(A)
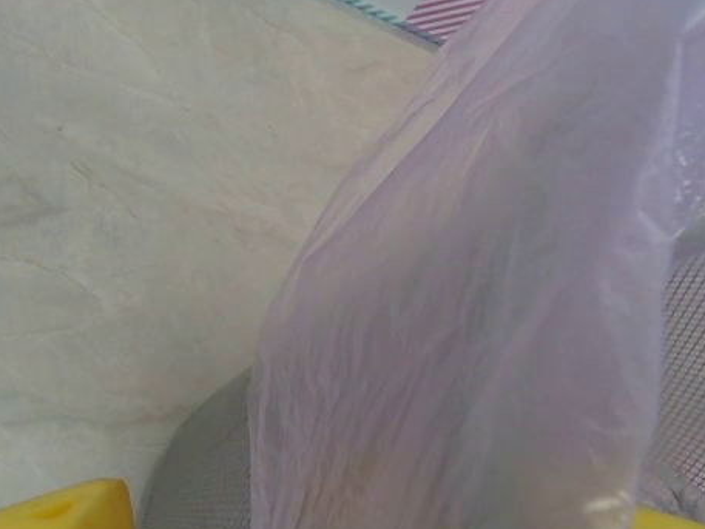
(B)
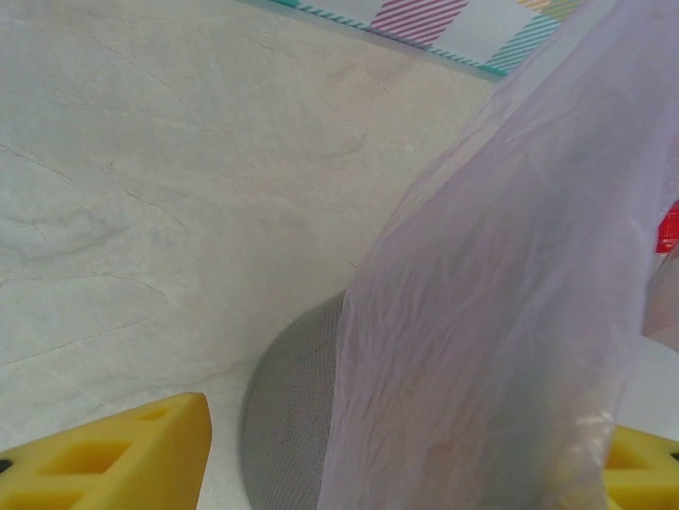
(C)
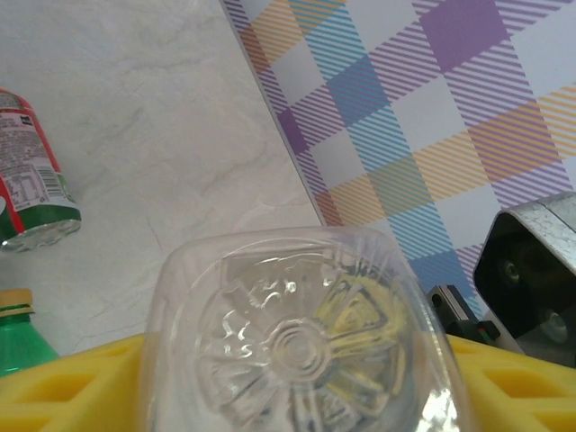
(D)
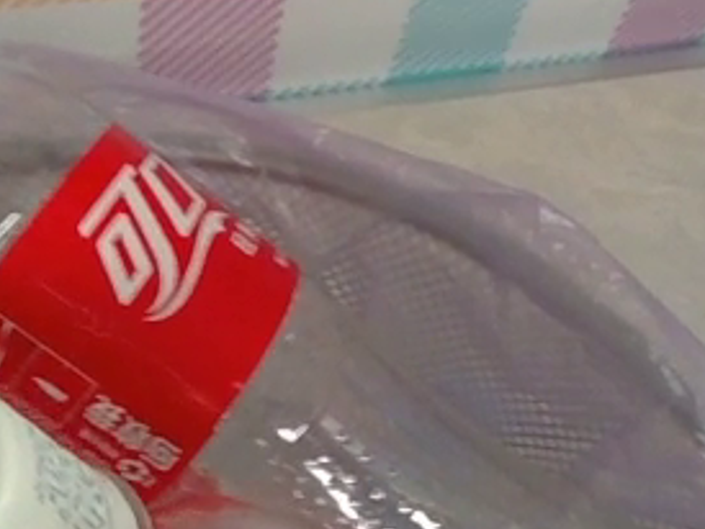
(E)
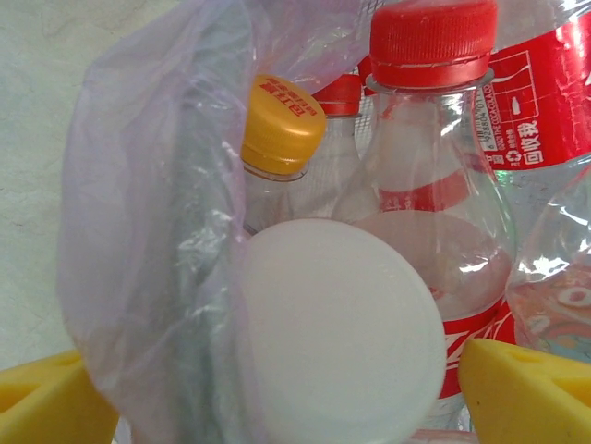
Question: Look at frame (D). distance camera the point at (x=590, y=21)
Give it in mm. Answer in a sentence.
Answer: The depth is 719 mm.

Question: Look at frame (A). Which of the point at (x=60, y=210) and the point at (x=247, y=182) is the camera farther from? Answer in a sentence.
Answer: The point at (x=247, y=182) is the more distant one.

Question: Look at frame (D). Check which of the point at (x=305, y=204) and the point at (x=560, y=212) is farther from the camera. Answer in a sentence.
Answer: The more distant is the point at (x=560, y=212).

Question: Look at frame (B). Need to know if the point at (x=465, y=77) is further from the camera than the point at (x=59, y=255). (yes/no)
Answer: Yes

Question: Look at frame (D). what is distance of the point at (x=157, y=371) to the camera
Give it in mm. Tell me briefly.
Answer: 153 mm from the camera.

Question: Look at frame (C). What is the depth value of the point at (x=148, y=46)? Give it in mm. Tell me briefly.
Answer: Roughly 466 mm from the viewpoint.

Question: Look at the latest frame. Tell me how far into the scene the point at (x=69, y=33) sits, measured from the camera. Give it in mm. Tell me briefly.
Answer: 332 mm from the camera.

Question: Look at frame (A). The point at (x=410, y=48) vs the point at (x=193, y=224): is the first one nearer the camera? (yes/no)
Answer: No

